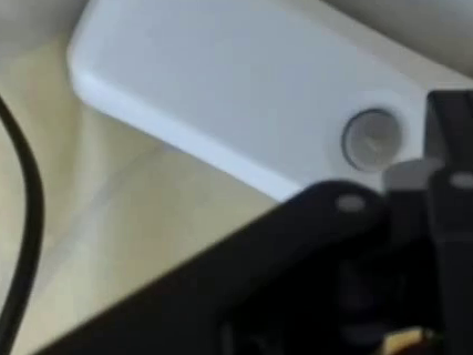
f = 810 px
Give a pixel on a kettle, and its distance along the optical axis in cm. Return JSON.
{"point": null, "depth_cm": null}

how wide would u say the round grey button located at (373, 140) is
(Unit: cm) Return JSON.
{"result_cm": 1.4}

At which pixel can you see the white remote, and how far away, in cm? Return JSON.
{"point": [238, 46], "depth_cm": 17.8}

